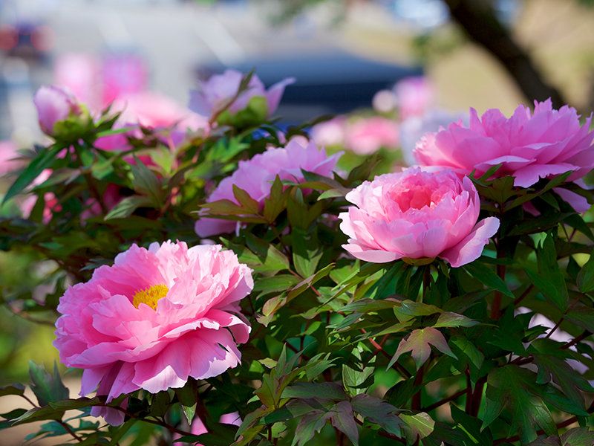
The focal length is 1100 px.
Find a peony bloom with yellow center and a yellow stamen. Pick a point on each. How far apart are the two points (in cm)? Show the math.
Peony bloom with yellow center: at (154, 320), depth ≈ 87.6 cm
Yellow stamen: at (150, 295), depth ≈ 93.7 cm
Difference across the image ≈ 2.0 cm
Depth difference = 93.7 - 87.6 = 6.1 cm
Distance = sqrt(difference across the image^2 + depth difference^2) = sqrt(2.0^2 + 6.1^2) = 6.4 cm
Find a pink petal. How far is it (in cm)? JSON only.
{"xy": [471, 243], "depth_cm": 86.7}
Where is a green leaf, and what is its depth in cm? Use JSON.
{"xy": [549, 274], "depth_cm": 92.4}
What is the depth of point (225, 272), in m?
0.899
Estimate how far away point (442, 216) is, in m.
0.877
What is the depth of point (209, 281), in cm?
89.2
